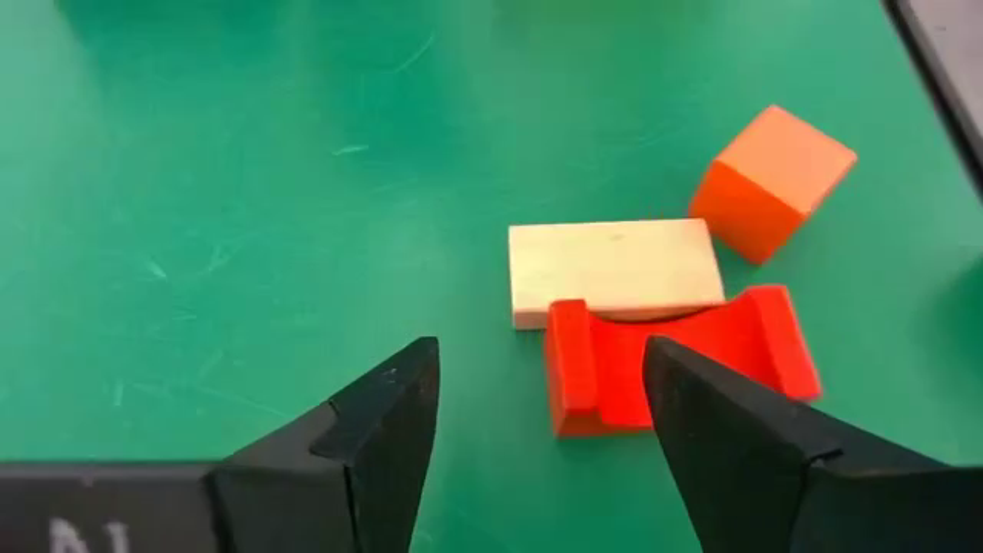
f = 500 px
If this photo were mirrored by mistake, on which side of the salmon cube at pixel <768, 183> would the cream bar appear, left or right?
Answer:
right
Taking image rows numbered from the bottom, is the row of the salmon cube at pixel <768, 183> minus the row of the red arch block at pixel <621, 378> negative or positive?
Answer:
positive
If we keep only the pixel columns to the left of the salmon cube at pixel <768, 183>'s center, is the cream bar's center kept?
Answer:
yes
